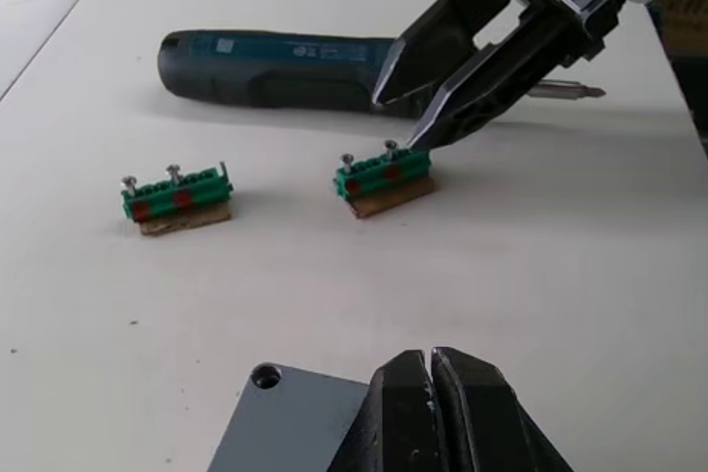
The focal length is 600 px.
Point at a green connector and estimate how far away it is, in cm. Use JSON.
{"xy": [208, 187], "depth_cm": 27.2}
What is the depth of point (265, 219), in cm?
27.7
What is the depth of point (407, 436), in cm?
6.9
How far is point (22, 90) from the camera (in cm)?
34.2
